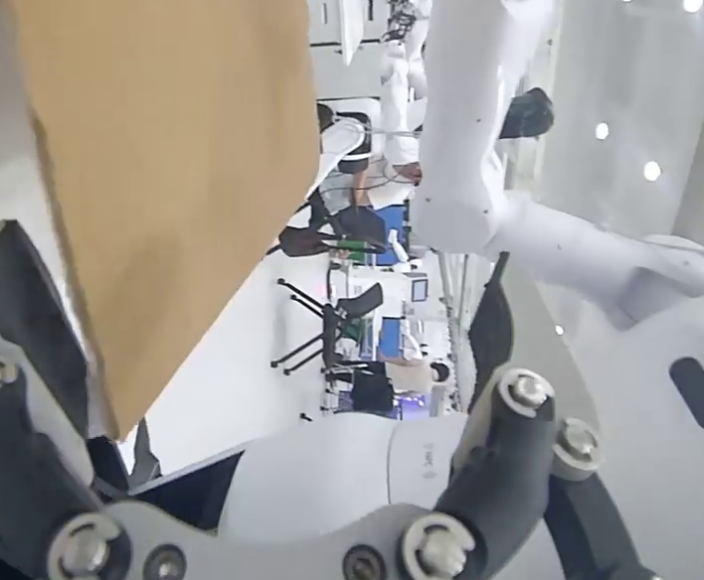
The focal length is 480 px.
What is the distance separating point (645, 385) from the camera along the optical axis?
433mm

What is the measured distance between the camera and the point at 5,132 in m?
0.240

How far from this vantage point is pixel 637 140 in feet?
22.716

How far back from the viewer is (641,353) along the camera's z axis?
0.457 m

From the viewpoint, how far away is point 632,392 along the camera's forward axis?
0.434 m

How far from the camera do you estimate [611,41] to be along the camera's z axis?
21.465ft

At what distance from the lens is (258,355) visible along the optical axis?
320.0 centimetres

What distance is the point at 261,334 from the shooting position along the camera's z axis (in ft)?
10.556

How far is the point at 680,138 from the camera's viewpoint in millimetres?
6787
